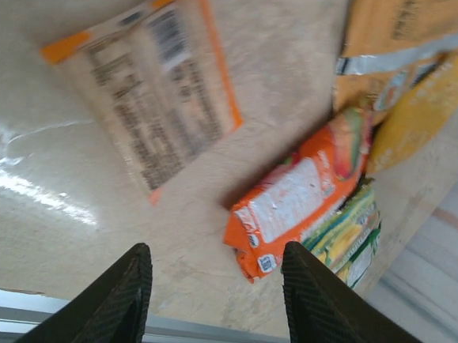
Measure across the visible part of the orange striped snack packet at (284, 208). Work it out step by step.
Real span: about 16.3 cm
Endpoints: (236, 255), (371, 125)
Apparent span = sqrt((371 - 236)^2 + (255 - 125)^2) = 187 px
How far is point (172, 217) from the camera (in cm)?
20.7
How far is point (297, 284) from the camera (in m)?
0.081
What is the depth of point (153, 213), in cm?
19.5
